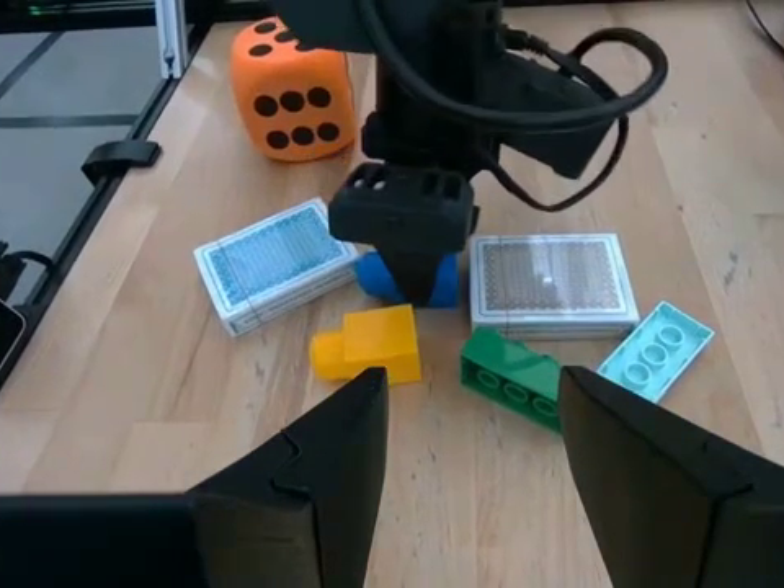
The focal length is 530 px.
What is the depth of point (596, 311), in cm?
29.1
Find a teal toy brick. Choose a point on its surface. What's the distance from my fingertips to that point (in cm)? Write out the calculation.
Where the fingertips would meet: pixel (472, 386), depth: about 10.9 cm
Teal toy brick: pixel (657, 353), depth: about 28.1 cm
Forward = object depth - fingertip depth = 28.1 - 10.9 = 17.2 cm
Right of the fingertips: about 11.6 cm
Down from the fingertips: about 1.2 cm
Distance = sqrt(forward^2 + right^2 + down^2) = sqrt(17.2^2 + 11.6^2 + 1.2^2) = 20.8 cm
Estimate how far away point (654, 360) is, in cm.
27.9
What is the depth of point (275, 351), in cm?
31.1
